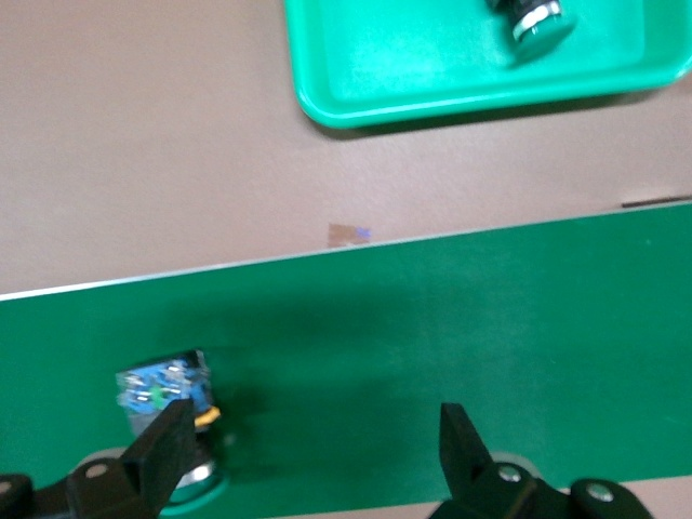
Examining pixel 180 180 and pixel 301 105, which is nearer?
pixel 301 105

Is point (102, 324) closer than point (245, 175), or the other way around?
point (102, 324)

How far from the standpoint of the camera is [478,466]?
11.2cm

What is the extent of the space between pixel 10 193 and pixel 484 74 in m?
0.350

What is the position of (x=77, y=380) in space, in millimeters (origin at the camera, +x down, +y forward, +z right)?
(67, 233, -153)

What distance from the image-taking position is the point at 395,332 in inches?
8.90

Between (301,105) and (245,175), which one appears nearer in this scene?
(301,105)

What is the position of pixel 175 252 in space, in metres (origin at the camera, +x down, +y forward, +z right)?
(-0.006, 0.303, -0.125)

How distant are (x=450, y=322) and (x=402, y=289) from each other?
0.103 feet

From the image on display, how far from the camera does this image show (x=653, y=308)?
0.219m

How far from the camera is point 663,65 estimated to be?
258 mm

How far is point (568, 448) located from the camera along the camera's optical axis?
22.6cm

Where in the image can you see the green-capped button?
(162,395)

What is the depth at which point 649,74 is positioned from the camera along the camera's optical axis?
0.255m

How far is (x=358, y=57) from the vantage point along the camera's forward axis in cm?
28.5

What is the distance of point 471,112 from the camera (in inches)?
11.22

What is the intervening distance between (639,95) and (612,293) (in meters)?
0.152

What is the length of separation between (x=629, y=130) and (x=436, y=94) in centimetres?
13.4
